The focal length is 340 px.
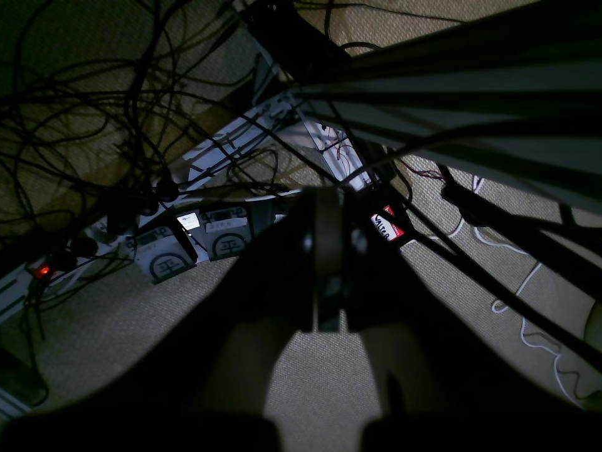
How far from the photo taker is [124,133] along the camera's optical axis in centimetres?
58.9

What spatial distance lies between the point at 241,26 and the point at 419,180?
475 millimetres

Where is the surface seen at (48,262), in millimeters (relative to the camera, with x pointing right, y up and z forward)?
(-409, -59, 581)

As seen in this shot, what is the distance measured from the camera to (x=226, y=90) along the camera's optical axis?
1.938 feet

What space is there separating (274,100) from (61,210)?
0.420 meters

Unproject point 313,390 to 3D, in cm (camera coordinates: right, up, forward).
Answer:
(3.5, -44.9, 92.4)

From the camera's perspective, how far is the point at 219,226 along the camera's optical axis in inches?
26.39

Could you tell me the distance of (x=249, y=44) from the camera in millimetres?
566

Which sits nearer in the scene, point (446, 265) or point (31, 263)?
point (31, 263)

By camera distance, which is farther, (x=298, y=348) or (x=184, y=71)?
(x=298, y=348)

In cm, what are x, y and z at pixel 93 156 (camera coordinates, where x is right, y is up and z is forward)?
(-34.6, 11.6, 59.7)

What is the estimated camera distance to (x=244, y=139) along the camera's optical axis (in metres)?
0.596

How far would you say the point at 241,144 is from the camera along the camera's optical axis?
59.9 centimetres

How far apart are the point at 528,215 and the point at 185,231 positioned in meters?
0.831

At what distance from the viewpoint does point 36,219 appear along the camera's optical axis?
62.2 centimetres

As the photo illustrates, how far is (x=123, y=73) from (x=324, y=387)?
2.785 ft

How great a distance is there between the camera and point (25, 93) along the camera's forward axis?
552 mm

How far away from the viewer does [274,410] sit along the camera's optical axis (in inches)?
36.57

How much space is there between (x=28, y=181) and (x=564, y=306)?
1.354 meters

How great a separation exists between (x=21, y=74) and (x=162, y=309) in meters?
0.463
